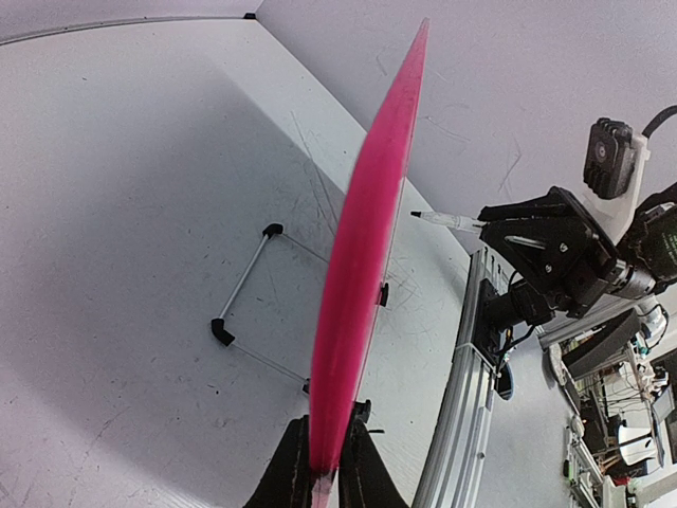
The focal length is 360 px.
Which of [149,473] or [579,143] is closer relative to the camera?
[149,473]

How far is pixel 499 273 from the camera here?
0.757m

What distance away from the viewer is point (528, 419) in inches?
22.62

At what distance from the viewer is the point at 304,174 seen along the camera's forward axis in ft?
1.616

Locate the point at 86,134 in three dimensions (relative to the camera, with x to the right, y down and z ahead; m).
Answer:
(-0.241, -0.111, 0.289)

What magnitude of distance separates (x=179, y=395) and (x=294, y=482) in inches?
8.79

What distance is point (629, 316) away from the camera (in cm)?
90.2

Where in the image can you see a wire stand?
(220, 331)

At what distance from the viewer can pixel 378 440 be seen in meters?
0.346

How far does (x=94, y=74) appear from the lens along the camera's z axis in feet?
1.068

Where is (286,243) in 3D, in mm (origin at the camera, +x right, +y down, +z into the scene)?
(-49, -4, 403)

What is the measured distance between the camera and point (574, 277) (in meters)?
0.231

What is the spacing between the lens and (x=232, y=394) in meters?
0.275

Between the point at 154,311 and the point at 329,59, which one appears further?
the point at 329,59

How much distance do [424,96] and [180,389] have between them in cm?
65.5

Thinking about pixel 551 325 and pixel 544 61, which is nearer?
pixel 544 61

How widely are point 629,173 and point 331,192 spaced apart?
0.388 m

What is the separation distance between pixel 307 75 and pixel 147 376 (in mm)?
629
